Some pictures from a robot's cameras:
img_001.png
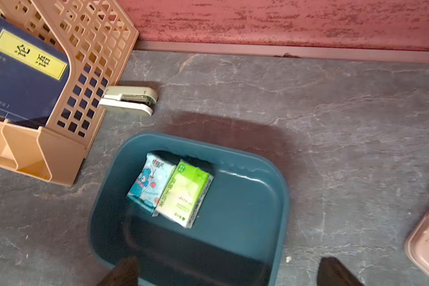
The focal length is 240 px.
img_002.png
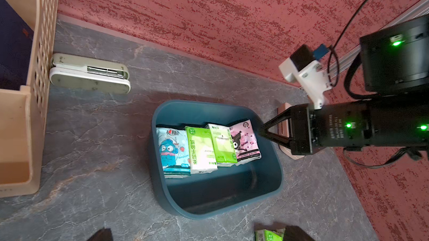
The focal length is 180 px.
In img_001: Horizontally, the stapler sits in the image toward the left.
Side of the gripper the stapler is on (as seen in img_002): left
